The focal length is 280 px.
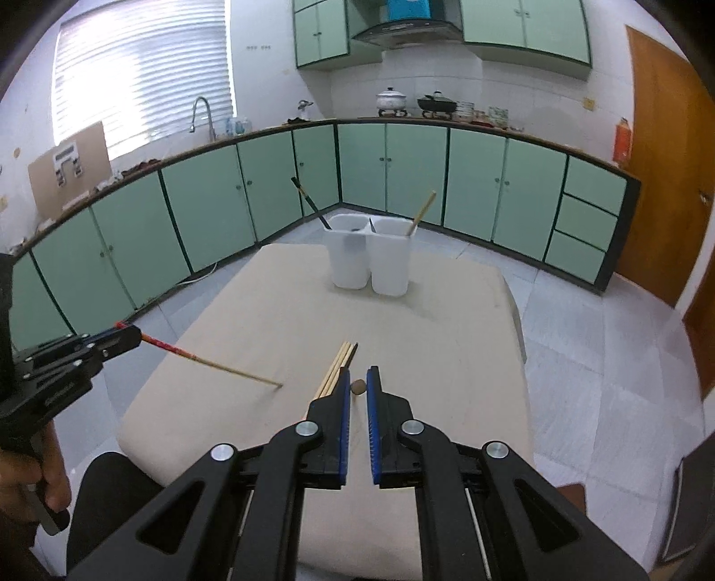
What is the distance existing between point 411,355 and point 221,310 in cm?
35.8

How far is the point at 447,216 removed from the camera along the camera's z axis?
1709mm

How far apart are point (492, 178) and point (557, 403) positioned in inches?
49.40

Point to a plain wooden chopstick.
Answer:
[358, 387]

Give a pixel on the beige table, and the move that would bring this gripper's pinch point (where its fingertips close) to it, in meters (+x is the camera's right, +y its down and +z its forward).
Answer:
[447, 322], offset (0.146, -0.006, 0.304)

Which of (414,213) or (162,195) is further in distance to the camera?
(414,213)

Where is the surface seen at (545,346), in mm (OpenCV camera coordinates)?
(825, 188, 990)

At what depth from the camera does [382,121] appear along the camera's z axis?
5.191 ft

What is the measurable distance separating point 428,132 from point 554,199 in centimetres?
86.3

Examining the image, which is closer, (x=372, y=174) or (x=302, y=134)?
(x=302, y=134)

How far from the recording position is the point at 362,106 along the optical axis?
2.11 m

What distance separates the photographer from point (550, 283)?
1337 millimetres

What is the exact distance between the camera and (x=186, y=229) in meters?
1.32

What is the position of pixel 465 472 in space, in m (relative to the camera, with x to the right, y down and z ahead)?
(0.032, 0.050, 0.065)

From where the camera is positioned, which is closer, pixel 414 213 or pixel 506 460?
pixel 506 460

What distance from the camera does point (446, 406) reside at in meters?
0.32

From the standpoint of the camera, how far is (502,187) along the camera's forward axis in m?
1.34

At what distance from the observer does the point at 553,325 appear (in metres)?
1.08

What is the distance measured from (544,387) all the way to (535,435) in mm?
222
